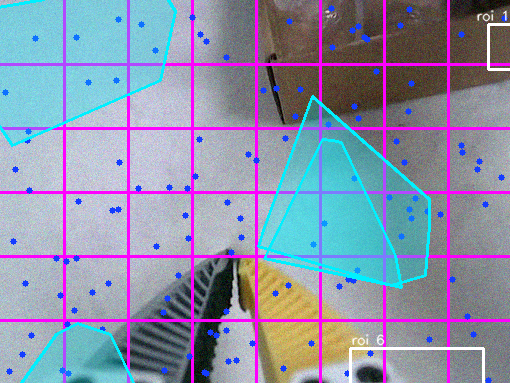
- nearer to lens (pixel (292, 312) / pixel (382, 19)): pixel (292, 312)
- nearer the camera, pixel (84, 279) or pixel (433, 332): pixel (433, 332)
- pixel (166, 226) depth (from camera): 200 mm
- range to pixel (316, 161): 197 mm
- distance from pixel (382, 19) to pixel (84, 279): 235 mm
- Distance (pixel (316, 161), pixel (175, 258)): 92 mm
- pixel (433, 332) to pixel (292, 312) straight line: 82 mm
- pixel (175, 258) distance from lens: 191 mm
